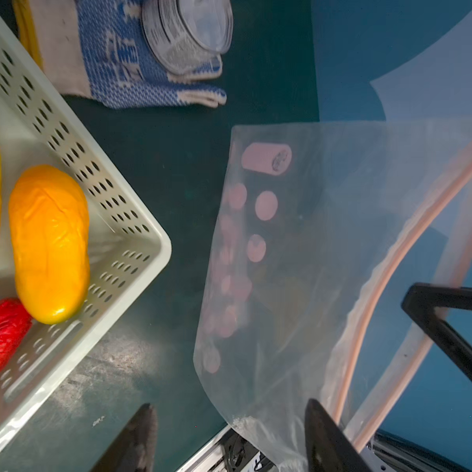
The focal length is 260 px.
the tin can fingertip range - 28.3 cm
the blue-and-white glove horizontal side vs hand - Left
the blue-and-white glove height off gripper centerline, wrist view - 13.1 cm up
